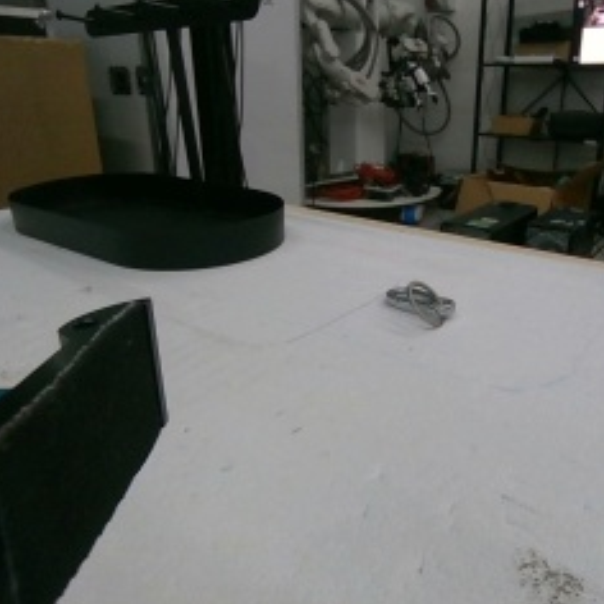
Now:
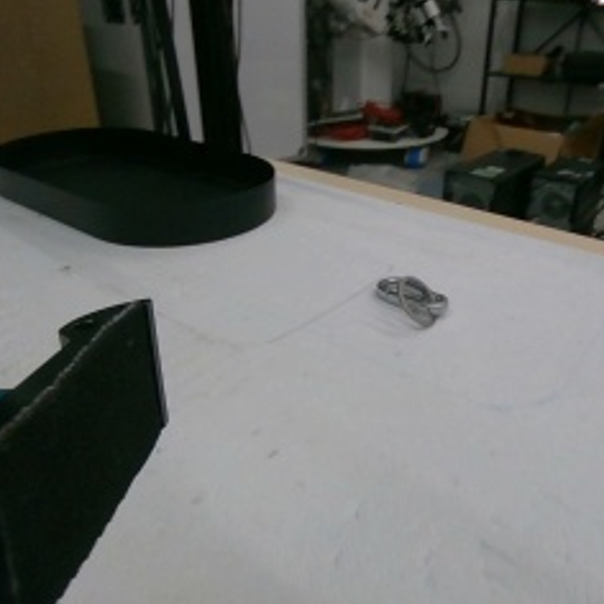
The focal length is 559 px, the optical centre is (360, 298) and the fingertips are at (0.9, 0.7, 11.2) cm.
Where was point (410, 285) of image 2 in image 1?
[419, 291]
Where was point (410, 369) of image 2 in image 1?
[423, 361]
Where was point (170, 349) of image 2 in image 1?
[190, 350]
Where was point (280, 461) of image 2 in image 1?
[304, 436]
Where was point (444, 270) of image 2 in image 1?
[449, 282]
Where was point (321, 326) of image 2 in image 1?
[335, 328]
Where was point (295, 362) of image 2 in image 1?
[313, 357]
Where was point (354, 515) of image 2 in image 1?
[378, 478]
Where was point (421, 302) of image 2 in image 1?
[429, 306]
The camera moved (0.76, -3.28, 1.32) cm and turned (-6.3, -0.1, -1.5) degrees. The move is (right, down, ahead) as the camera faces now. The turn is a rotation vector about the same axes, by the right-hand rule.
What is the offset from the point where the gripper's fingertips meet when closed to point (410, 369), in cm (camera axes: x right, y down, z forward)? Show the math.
In image 1: (423, 361)
Lens distortion: small
Without the rotation = (423, 361) rotated by (6.3, 0.1, 1.5) degrees = (423, 301)
Parallax in y = 301 − 369 = -68 px
Pixels from centre = 301 − 298 = 3 px
Depth = (focal length × move down − pixels from centre × move ahead) / parallax = (559 × (-3.28) − 3 × 1.32) / (-68) = (-1833.52 − 3.96) / (-68) = -1837.48 / (-68) = 27.0 cm
Right of the camera = (x − centre x) × depth / focal length = (410 − 360) × 27.0 / 559 = 2.4 cm
Down from the camera = (y − centre y) × depth / focal length = (369 − 298) × 27.0 / 559 = 3.4 cm
Offset = (right, down, depth) − fingertips = (2.4, 3.4, 27.0) − (0.9, 0.7, 11.2) = (1.5, 2.7, 15.8) cm
If I closed now, would that point be between the fingertips? no
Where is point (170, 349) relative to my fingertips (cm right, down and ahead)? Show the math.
In image 1: (190, 350)
Lens distortion: small
Without the rotation = (190, 350) rotated by (6.3, 0.1, 1.5) degrees = (191, 284)
Parallax in y = 284 − 349 = -65 px
Pixels from centre = 284 − 298 = -14 px
Depth = (focal length × move down − pixels from centre × move ahead) / parallax = (559 × (-3.28) − (-14) × 1.32) / (-65) = (-1833.52 − (-18.48)) / (-65) = -1815.04 / (-65) = 27.9 cm
Right of the camera = (x − centre x) × depth / focal length = (170 − 360) × 27.9 / 559 = -9.5 cm
Down from the camera = (y − centre y) × depth / focal length = (349 − 298) × 27.9 / 559 = 2.5 cm
Offset = (right, down, depth) − fingertips = (-9.5, 2.5, 27.9) − (0.9, 0.7, 11.2) = (-10.4, 1.8, 16.7) cm
If I closed now, would that point be between the fingertips? no
